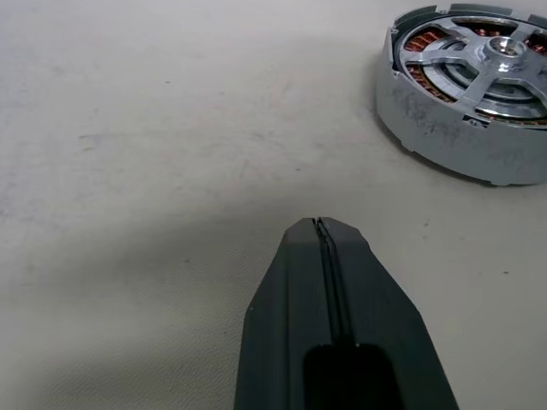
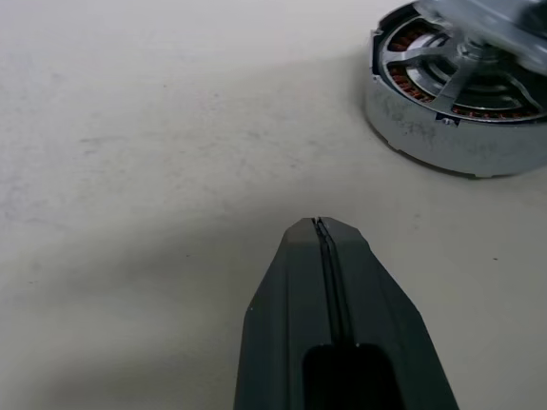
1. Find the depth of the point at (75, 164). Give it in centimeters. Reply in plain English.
The camera is 14.7 cm from the point at (75, 164).
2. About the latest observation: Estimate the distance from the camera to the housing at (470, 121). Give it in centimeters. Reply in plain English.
11.9 cm or so.
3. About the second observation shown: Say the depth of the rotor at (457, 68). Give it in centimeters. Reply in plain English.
Looks like 13.9 cm.
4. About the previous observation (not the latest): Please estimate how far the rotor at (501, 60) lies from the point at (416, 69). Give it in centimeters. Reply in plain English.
Roughly 3.5 cm.
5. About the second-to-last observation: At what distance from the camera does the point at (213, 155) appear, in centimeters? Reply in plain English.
14.3 cm, roughly.
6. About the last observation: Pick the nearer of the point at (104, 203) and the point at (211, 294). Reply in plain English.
The point at (211, 294) is closest.
